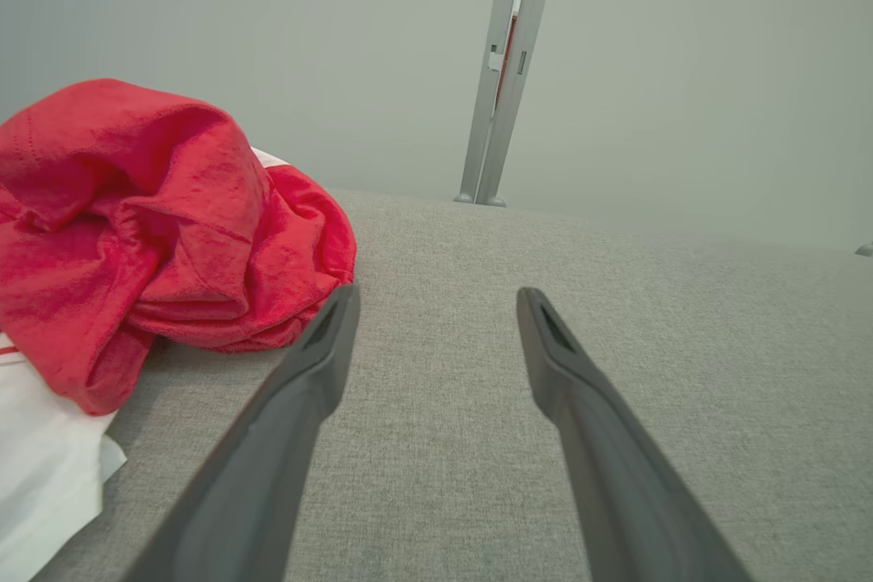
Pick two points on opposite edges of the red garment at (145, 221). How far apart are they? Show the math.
Actual size: about 13.5 cm
Opposite edges: (92, 81), (192, 345)
Apparent size = sqrt((192 - 92)^2 + (345 - 81)^2) = 282 px
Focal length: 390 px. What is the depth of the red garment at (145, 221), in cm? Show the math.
Depth = focal length * actual size / apparent size = 390 * 13.5 / 282 = 18.7 cm
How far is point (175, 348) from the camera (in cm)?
22.6
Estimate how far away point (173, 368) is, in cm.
21.6
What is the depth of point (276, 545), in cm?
6.0
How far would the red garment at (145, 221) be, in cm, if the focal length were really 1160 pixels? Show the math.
Depth = focal length * actual size / apparent size = 1160 * 13.5 / 282 = 55.5 cm
